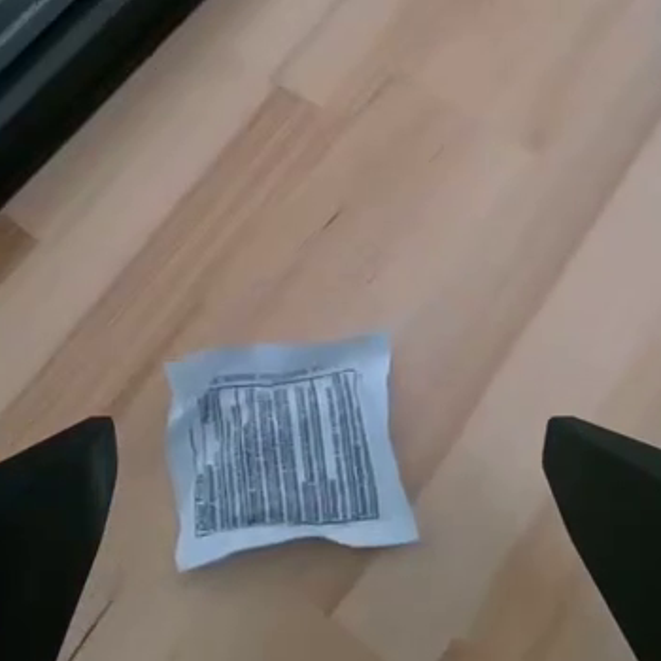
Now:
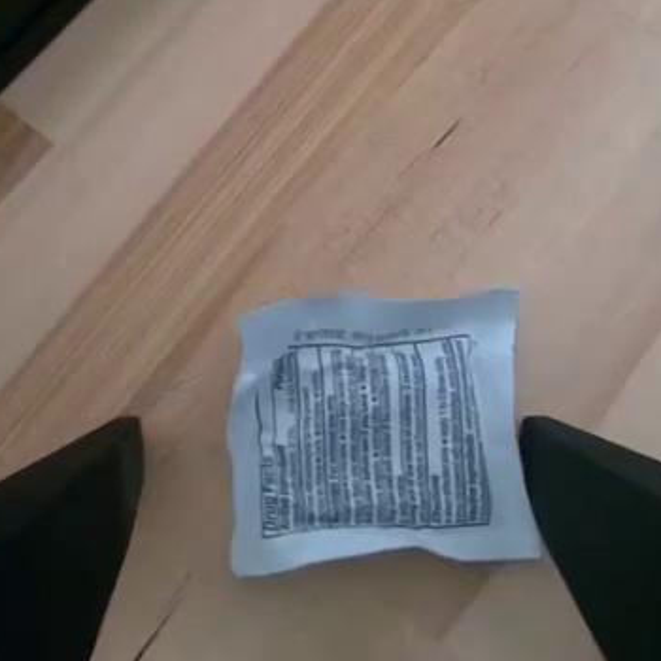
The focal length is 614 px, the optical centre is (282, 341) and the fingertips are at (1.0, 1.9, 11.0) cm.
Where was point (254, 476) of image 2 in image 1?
[191, 490]
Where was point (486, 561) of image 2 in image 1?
[374, 547]
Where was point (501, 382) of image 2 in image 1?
[378, 404]
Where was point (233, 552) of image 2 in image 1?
[177, 548]
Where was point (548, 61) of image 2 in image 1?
[414, 156]
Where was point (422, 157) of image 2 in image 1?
[317, 234]
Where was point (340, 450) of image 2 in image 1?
[255, 465]
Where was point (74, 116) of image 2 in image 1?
[57, 218]
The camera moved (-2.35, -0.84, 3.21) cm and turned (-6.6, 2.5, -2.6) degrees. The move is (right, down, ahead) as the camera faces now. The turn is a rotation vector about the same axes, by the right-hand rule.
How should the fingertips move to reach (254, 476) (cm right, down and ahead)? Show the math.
Match in image 1: (191, 490)
Lens distortion: small
With the camera's turn undone = (191, 490) rotated by (6.6, -2.5, 2.6) degrees = (161, 413)
Shift in x = 161 - 254 = -93 px
Pixels from centre = 161 - 282 = -121 px
Depth = (focal length * move right - pixels from centre * move ahead) / shift = (614 * (-2.35) - (-121) * 3.21) / (-93) = (-1442.9 - (-388.41)) / (-93) = -1054.49 / (-93) = 11.3 cm
Right of the camera = (x - centre x) * depth / focal length = (254 - 282) * 11.3 / 614 = -0.5 cm
Down from the camera = (y - centre y) * depth / focal length = (476 - 341) * 11.3 / 614 = 2.5 cm
From the fingertips = (right, down, depth) - fingertips = (-0.5, 2.5, 11.3) - (1.0, 1.9, 11.0) = (-1.5, 0.6, 0.3) cm
Would closing now pinch that exact spot? yes
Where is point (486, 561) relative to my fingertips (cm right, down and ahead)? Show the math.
Match in image 1: (374, 547)
Lens distortion: small
With the camera's turn undone = (374, 547) rotated by (6.6, -2.5, 2.6) degrees = (337, 473)
Shift in x = 337 - 486 = -149 px
Pixels from centre = 337 - 282 = 55 px
Depth = (focal length * move right - pixels from centre * move ahead) / shift = (614 * (-2.35) - 55 * 3.21) / (-149) = (-1442.9 - 176.55) / (-149) = -1619.45 / (-149) = 10.9 cm
Right of the camera = (x - centre x) * depth / focal length = (486 - 282) * 10.9 / 614 = 3.6 cm
Down from the camera = (y - centre y) * depth / focal length = (561 - 341) * 10.9 / 614 = 3.9 cm
From the fingertips = (right, down, depth) - fingertips = (3.6, 3.9, 10.9) - (1.0, 1.9, 11.0) = (2.6, 2.0, -0.1) cm
Would closing now pinch that exact spot? no
